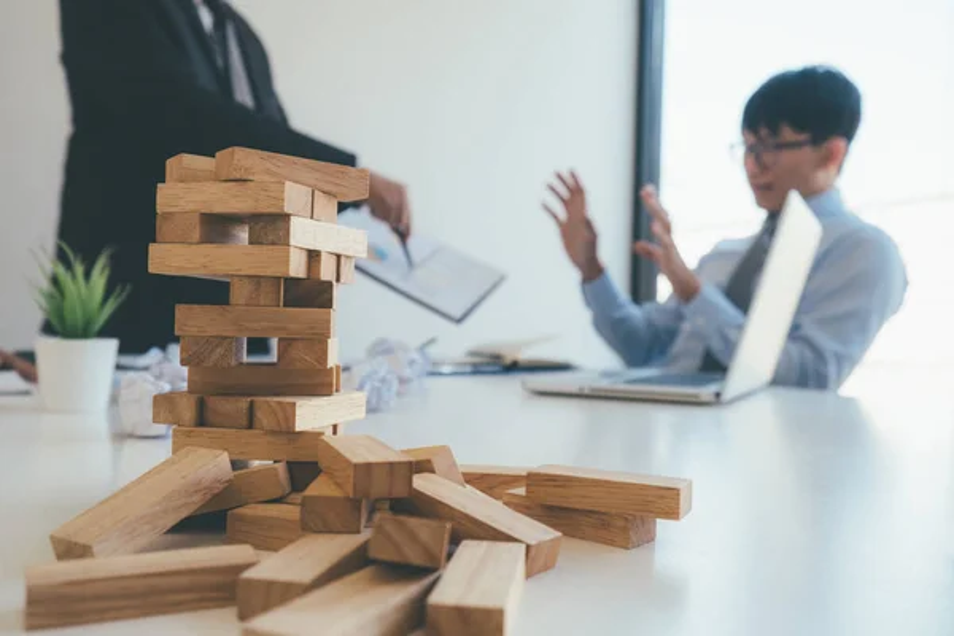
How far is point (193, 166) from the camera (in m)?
0.58
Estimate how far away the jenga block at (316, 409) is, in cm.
53.8
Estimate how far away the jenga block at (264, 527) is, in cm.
47.5
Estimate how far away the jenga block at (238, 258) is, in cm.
56.1
